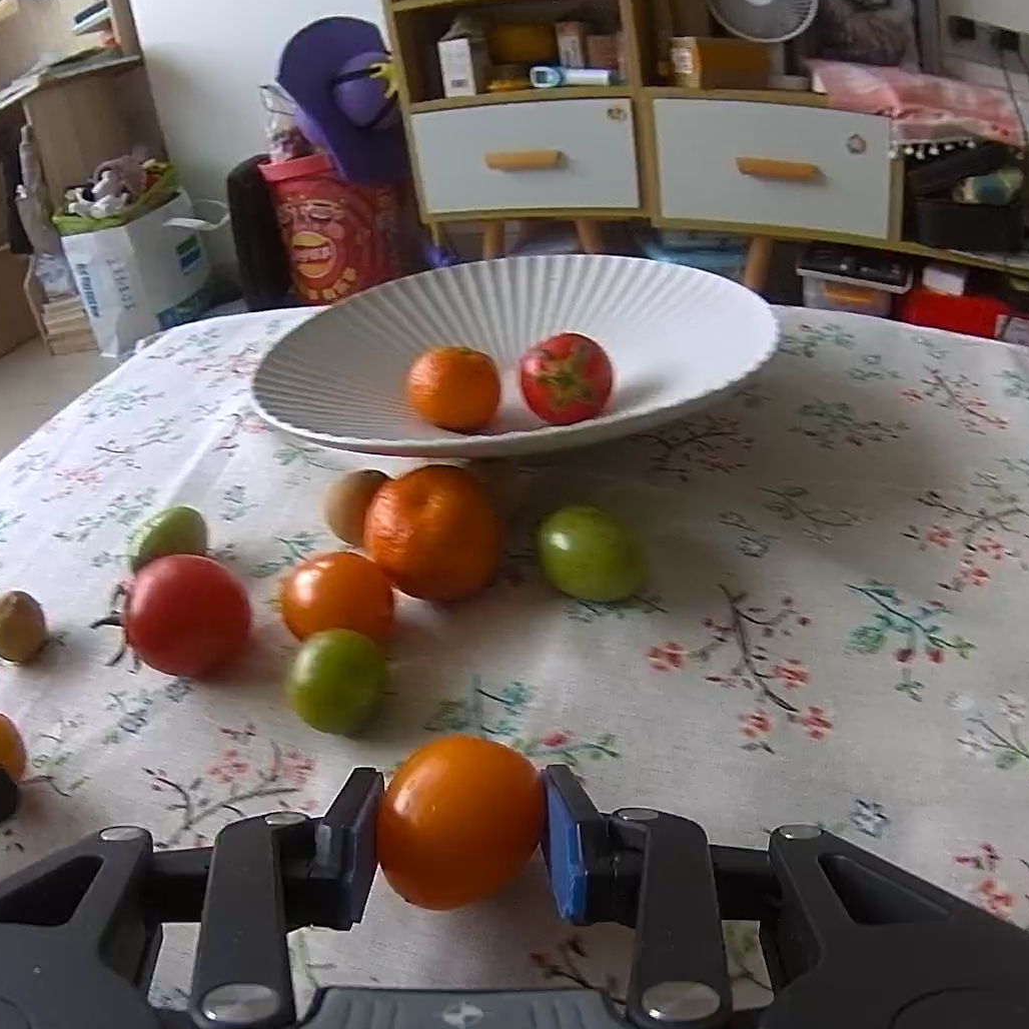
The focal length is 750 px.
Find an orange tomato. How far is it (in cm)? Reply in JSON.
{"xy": [458, 821], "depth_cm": 12.1}
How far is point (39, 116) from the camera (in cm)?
117.8
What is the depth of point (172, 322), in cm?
147.0
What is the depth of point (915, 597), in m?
0.195
